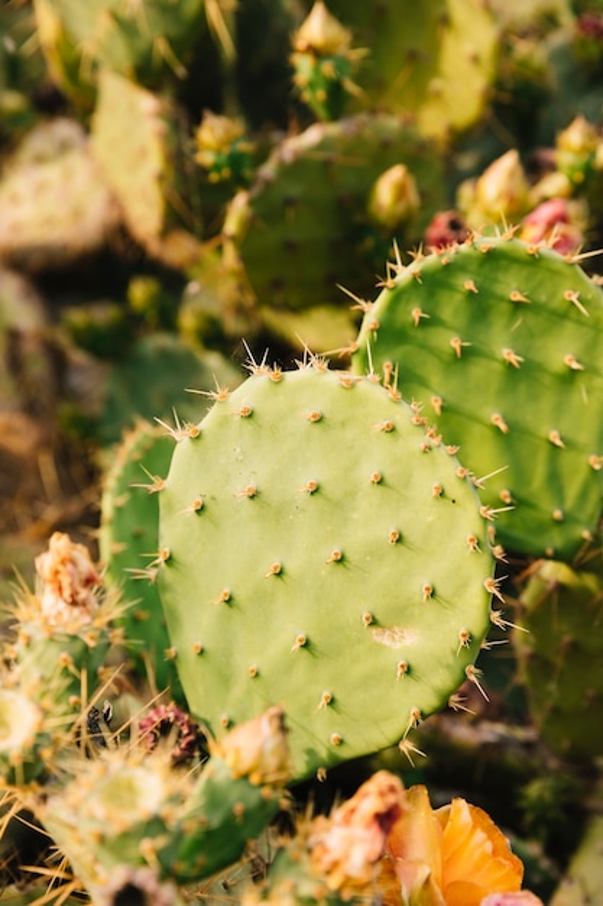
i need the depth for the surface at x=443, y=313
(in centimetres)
about 110.9 cm
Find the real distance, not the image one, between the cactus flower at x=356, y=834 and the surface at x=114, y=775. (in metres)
about 0.124 m
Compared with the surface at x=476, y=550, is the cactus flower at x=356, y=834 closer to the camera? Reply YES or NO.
YES
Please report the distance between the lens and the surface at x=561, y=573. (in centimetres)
about 122.7 cm
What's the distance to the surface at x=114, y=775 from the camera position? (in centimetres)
about 84.4 cm
